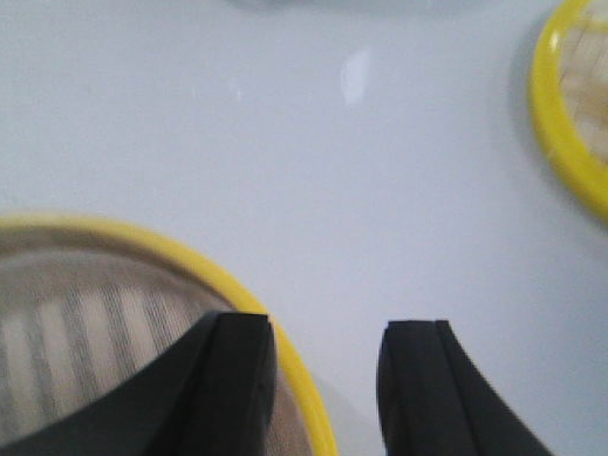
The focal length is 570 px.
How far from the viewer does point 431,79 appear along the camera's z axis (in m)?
0.408

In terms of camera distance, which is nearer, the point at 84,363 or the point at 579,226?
the point at 84,363

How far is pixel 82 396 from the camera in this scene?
287 mm

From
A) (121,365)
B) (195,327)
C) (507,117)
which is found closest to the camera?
(195,327)

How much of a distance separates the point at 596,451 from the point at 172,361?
0.934ft

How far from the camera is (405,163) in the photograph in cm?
37.8

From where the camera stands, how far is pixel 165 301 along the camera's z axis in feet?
0.931

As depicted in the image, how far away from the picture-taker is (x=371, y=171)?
1.236 feet

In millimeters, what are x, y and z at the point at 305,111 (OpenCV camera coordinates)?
(1, -81, 400)

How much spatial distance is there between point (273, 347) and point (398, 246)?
0.829ft

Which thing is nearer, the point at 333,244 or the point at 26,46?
the point at 333,244

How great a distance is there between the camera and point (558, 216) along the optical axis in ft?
1.170

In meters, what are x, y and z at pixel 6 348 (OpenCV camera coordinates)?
(-0.144, 0.059, 0.290)

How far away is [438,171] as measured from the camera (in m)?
0.375

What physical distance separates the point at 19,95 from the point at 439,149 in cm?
29.4

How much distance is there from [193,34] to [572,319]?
32.6cm

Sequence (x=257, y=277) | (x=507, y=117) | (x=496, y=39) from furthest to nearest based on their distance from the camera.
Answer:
1. (x=496, y=39)
2. (x=507, y=117)
3. (x=257, y=277)

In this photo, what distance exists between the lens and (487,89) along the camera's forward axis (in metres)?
0.402

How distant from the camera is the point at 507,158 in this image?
37.7 cm

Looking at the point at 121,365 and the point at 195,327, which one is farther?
the point at 121,365

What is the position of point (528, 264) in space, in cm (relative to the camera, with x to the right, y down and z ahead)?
(13.6, 2.2, 34.4)

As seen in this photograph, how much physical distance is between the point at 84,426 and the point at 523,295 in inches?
11.92

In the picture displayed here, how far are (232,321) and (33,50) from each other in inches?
15.63
